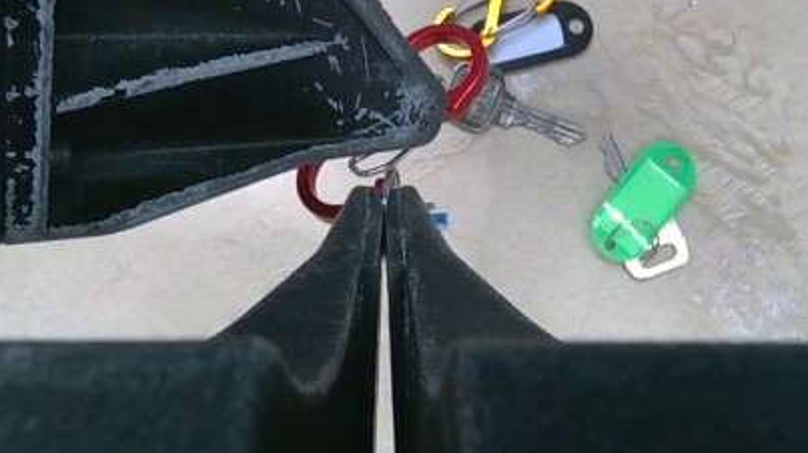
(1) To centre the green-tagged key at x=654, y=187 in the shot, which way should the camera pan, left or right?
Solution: right
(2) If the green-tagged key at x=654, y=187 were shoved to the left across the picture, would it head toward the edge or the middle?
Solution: the middle
